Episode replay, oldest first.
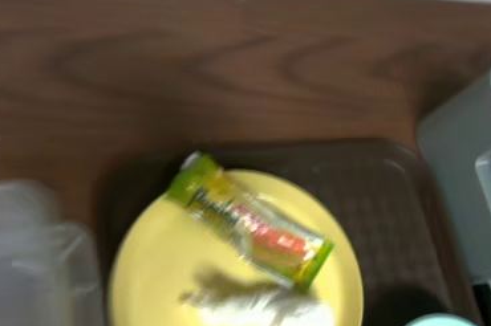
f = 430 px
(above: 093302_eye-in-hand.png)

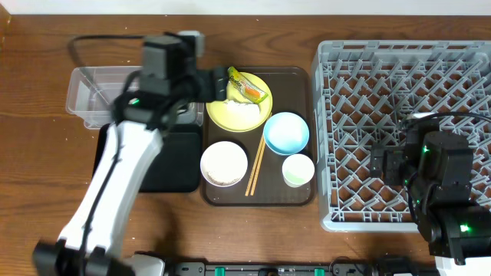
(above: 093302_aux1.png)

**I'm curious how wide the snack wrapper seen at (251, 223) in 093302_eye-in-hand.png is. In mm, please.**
42 millimetres

